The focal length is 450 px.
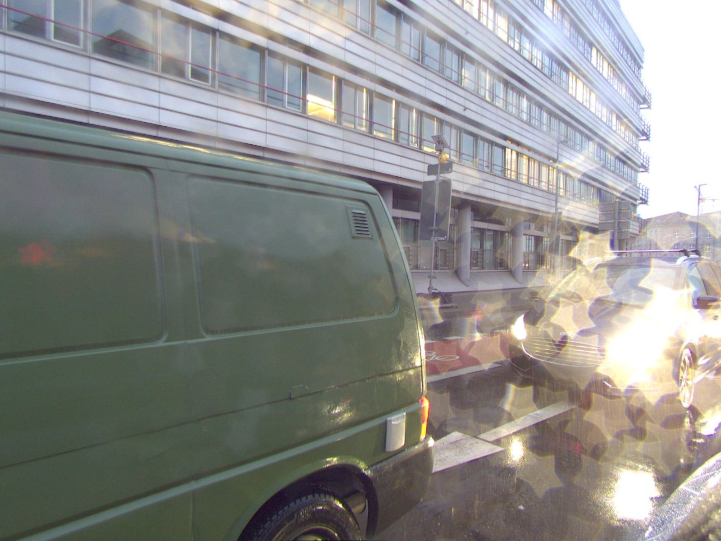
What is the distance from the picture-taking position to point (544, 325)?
213 inches

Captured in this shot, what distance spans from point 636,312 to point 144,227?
5.38m

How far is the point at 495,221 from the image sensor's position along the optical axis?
25103mm

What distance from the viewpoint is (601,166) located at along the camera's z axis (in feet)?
113

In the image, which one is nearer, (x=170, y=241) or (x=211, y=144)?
(x=170, y=241)

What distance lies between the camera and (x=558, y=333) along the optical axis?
17.1 feet

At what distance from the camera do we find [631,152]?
41.0 m

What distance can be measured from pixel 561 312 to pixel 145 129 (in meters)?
5.25

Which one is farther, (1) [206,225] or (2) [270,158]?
(2) [270,158]

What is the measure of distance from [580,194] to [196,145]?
3494 centimetres

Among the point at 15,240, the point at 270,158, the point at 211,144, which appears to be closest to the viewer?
the point at 15,240

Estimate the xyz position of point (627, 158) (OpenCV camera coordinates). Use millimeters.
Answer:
(23646, -9548, 41124)

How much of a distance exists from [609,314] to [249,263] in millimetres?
4991

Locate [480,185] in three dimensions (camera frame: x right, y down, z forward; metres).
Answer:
(5.55, -3.80, 21.13)

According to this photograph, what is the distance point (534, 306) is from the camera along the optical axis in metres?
5.91

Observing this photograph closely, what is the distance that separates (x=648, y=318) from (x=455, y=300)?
12.7 m

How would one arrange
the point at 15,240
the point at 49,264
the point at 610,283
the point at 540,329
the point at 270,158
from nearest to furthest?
1. the point at 49,264
2. the point at 15,240
3. the point at 270,158
4. the point at 540,329
5. the point at 610,283

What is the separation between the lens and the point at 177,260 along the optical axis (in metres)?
1.22

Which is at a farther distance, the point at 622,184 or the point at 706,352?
the point at 622,184

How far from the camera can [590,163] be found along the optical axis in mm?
32617

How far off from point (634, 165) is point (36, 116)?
49.4m

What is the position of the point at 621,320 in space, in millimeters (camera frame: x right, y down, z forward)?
(2826, 524, 5040)

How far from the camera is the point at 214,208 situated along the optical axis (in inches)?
53.5
